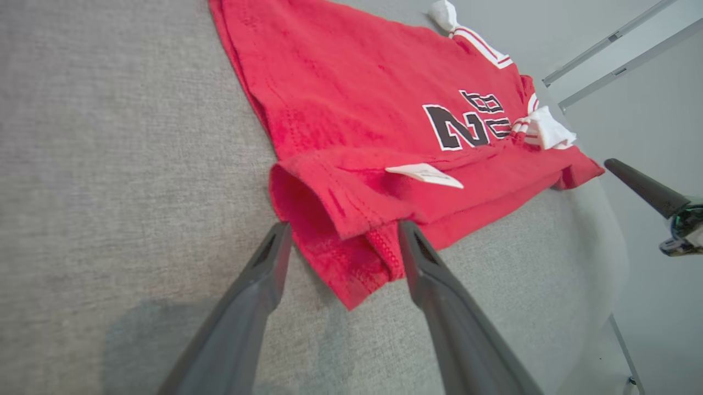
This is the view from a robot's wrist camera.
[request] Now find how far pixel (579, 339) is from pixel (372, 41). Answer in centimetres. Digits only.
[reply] 36.4
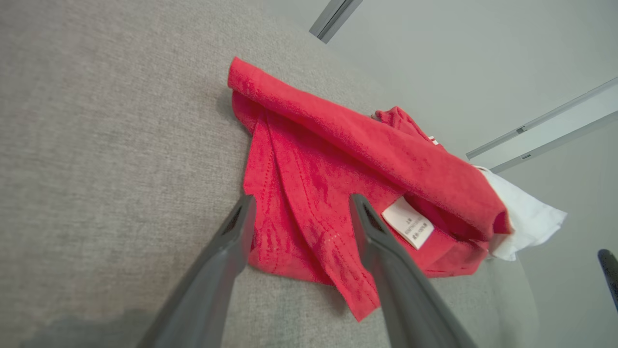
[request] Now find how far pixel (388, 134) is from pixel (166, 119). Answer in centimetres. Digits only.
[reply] 13.0
